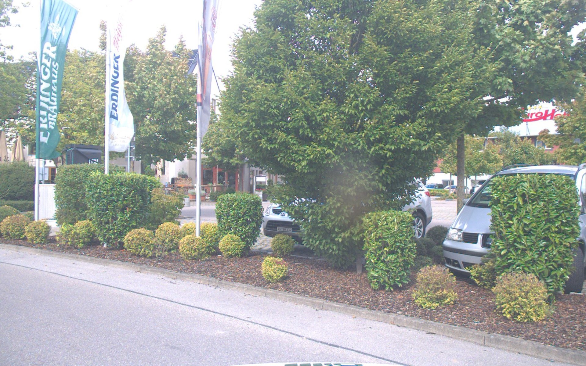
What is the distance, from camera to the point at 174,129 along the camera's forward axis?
57.7ft

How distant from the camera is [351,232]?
6.73 m

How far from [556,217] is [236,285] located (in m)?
4.26

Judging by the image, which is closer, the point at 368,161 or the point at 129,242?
the point at 368,161

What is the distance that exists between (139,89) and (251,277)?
12.1 meters

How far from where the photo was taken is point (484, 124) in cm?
1000

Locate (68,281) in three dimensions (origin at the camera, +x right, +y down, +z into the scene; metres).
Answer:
(-3.63, 1.54, 7.81)

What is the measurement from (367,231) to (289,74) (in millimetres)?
2148

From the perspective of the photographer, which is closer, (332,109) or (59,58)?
(332,109)

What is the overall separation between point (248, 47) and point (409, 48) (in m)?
2.12

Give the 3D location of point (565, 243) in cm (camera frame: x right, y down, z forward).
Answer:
(301, 68, 553)

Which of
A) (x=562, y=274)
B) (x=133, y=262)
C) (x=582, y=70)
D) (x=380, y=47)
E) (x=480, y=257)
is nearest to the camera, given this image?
(x=562, y=274)

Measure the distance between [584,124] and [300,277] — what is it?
51.9 ft

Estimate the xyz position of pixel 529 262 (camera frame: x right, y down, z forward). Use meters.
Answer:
(2.61, 0.88, 5.53)

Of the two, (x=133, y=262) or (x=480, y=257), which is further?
(x=133, y=262)

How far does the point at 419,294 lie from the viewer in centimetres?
601

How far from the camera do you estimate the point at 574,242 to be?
637 centimetres

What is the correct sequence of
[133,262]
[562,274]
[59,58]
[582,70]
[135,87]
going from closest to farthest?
[562,274] < [133,262] < [582,70] < [59,58] < [135,87]

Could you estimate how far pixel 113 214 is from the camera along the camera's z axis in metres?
9.81

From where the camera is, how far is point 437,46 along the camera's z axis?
6.67 meters

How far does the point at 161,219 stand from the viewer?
11.2 metres

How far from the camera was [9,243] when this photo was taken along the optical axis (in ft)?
38.4

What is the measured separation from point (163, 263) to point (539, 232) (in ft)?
20.1
